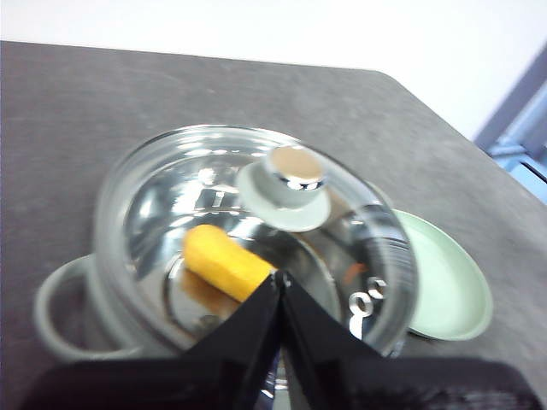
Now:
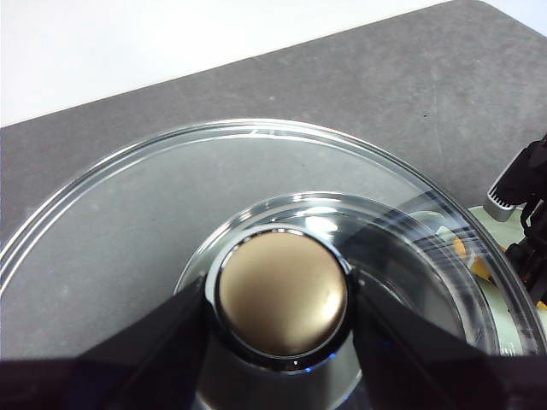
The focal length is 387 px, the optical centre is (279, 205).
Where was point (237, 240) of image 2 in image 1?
moved
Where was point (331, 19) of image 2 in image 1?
[274, 45]
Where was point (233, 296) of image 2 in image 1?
moved
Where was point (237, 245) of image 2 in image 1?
moved
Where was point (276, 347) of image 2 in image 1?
moved
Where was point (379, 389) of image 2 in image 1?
on the gripper
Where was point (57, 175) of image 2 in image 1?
out of view
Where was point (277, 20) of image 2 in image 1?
[228, 27]
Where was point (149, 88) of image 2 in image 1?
[84, 48]
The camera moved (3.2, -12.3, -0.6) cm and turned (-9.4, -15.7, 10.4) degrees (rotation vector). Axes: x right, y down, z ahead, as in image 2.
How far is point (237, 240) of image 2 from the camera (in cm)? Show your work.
Match in image 1: it moved, so can't triangulate
Depth: about 11.0 cm
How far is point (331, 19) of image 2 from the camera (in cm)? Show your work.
Match in image 1: (274, 45)
Lens distortion: small
With the camera's turn undone = (274, 45) rotated by (9.4, 15.7, -10.4) degrees = (347, -47)
Parallax in y = -47 - 19 = -66 px
Pixels from centre = -47 - 205 = -252 px
Depth = (focal length * move down - pixels from centre * move ahead) / parallax = (387 * (-12.3) - (-252) * (-0.6)) / (-66) = (-4760.1 - 151.2) / (-66) = -4911.3 / (-66) = 74.4 cm
